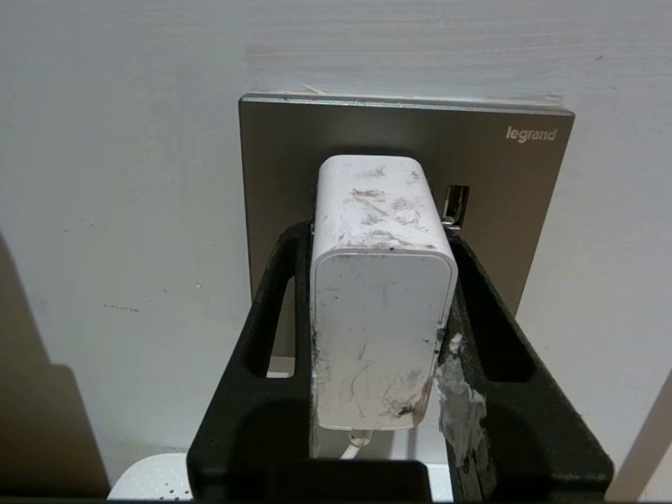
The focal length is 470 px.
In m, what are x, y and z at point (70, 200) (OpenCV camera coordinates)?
(-0.091, -0.017, 0.158)

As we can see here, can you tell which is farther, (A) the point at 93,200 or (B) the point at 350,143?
(A) the point at 93,200

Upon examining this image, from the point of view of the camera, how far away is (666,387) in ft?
0.58

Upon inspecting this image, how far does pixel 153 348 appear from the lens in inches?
7.41

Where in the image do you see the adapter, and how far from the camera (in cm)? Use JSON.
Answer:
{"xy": [381, 296], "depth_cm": 9.7}

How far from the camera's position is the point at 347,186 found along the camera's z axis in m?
0.11

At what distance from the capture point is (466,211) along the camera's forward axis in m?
0.14

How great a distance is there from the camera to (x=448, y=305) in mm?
98

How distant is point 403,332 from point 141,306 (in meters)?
0.12

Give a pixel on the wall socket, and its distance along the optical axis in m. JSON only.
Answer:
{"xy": [502, 173], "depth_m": 0.133}

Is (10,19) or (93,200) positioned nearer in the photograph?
(10,19)

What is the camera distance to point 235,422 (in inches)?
2.88

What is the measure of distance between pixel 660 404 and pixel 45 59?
0.25 m

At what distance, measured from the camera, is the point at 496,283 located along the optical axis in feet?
0.50

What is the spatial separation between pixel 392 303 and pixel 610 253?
0.10 meters

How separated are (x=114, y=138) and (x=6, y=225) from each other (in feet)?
0.19

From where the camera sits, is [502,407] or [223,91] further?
[223,91]

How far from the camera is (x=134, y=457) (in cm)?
22.5

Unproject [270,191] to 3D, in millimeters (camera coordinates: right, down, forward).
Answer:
(-20, -18, 140)
